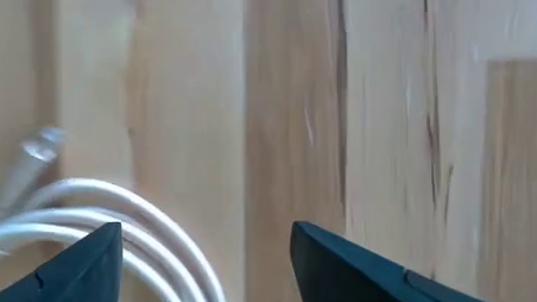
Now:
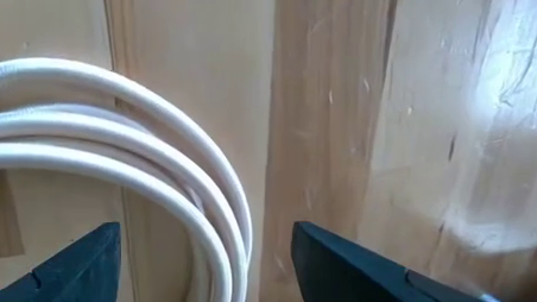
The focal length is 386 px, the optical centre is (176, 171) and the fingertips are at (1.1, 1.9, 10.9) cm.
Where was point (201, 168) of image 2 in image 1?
[186, 266]
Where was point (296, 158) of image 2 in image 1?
[275, 274]
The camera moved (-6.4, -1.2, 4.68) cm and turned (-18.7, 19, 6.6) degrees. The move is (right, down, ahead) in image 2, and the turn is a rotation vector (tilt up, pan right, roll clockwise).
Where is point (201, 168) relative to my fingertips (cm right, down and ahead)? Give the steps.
Same point in image 1: (186, 266)
Lens distortion: small
Without the rotation = (186, 266) rotated by (18.7, -19, -6.6) degrees = (59, 144)
Disparity in x = 59 - 201 = -142 px
Pixels from centre = 59 - 176 = -117 px
Depth = (focal length · move right - pixels from centre · move ahead) / disparity = (386 · (-6.4) - (-117) · 4.68) / (-142) = (-2470.4 - (-547.56)) / (-142) = -1922.84 / (-142) = 13.5 cm
Right of the camera = (x - centre x) · depth / focal length = (201 - 176) · 13.5 / 386 = 0.9 cm
Down from the camera = (y - centre y) · depth / focal length = (168 - 171) · 13.5 / 386 = -0.1 cm
Offset = (right, down, depth) - fingertips = (0.9, -0.1, 13.5) - (1.1, 1.9, 10.9) = (-0.2, -2.0, 2.6) cm
If I closed now, would that point be between the fingertips? no
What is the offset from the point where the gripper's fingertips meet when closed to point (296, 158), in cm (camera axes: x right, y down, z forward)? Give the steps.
Same point in image 1: (275, 274)
Lens distortion: small
Without the rotation = (275, 274) rotated by (18.7, -19, -6.6) degrees = (146, 140)
Disparity in x = 146 - 296 = -150 px
Pixels from centre = 146 - 176 = -30 px
Depth = (focal length · move right - pixels from centre · move ahead) / disparity = (386 · (-6.4) - (-30) · 4.68) / (-150) = (-2470.4 - (-140.4)) / (-150) = -2330 / (-150) = 15.5 cm
Right of the camera = (x - centre x) · depth / focal length = (296 - 176) · 15.5 / 386 = 4.8 cm
Down from the camera = (y - centre y) · depth / focal length = (158 - 171) · 15.5 / 386 = -0.5 cm
Offset = (right, down, depth) - fingertips = (4.8, -0.5, 15.5) - (1.1, 1.9, 10.9) = (3.7, -2.4, 4.6) cm
If I closed now, would that point be between the fingertips? no
